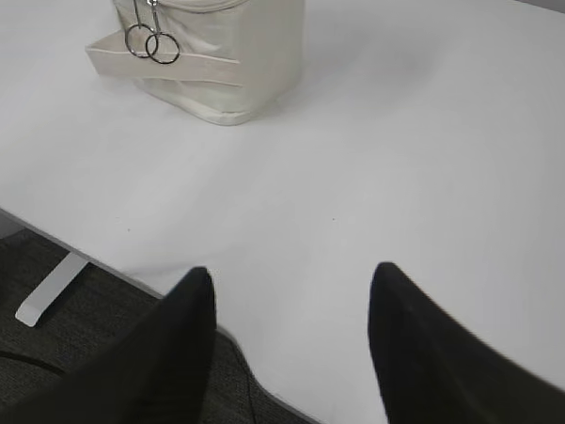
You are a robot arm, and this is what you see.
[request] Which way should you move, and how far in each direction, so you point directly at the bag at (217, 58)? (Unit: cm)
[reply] Move 6.1 centimeters left and 2.3 centimeters up.
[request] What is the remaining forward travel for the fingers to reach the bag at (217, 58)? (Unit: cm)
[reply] Around 32.9 centimeters to go.
